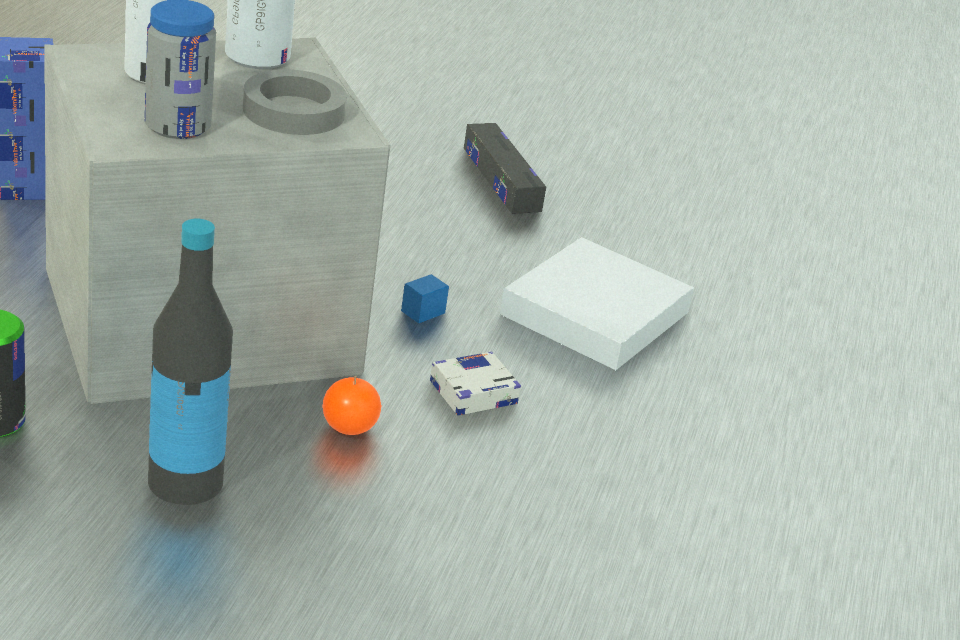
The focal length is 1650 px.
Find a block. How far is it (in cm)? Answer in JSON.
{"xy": [424, 298], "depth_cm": 198.0}
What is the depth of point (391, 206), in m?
2.235
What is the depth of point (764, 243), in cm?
229.0
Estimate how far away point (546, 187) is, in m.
2.343
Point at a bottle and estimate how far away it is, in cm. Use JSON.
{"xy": [190, 379], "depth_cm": 157.4}
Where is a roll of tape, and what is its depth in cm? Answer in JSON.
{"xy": [292, 115], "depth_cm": 171.8}
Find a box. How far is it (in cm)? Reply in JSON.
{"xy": [475, 383], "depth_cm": 185.9}
